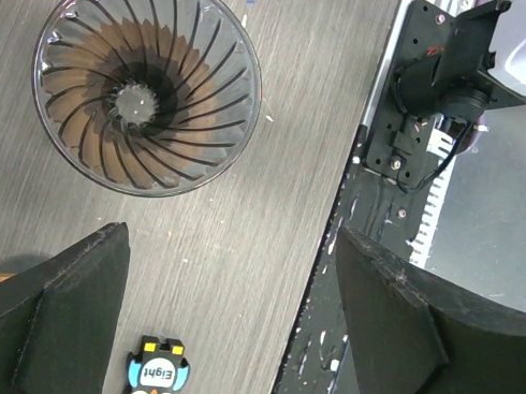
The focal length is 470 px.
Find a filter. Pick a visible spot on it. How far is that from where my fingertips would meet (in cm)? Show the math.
Where the fingertips would meet: pixel (230, 232), depth ≈ 14.9 cm
Filter: pixel (148, 71), depth ≈ 28.2 cm
Ahead = object depth - fingertip depth = 28.2 - 14.9 = 13.3 cm
Right of the fingertips ≈ -5.2 cm
Down from the fingertips ≈ -8.2 cm
Straight-line distance = √(ahead² + right² + down²) = √(13.3² + (-5.2)² + (-8.2)²) = 16.5 cm
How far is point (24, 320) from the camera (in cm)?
7.7
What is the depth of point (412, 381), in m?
0.083
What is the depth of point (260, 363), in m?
0.456
